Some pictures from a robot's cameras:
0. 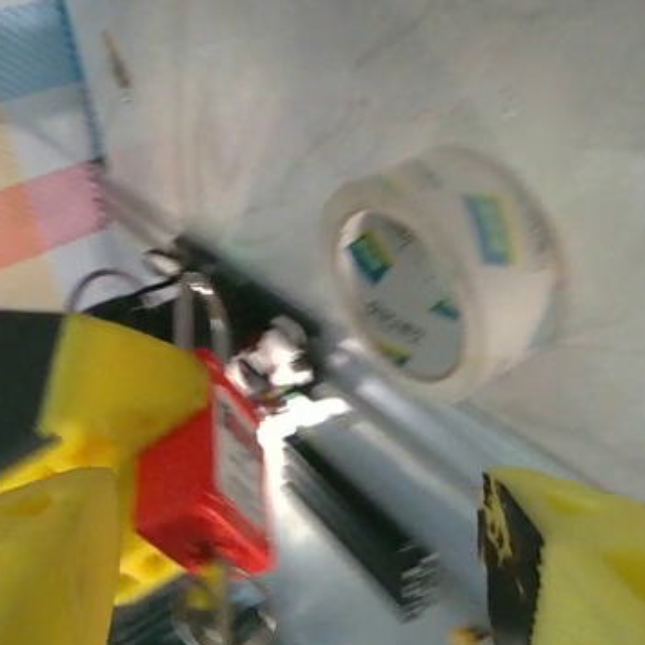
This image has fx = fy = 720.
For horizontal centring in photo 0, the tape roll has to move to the left.
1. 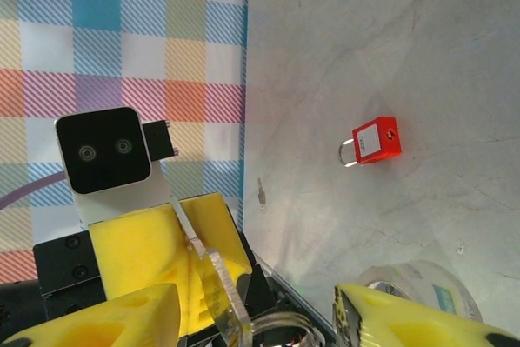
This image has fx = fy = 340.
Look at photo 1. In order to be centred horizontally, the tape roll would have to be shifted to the left.
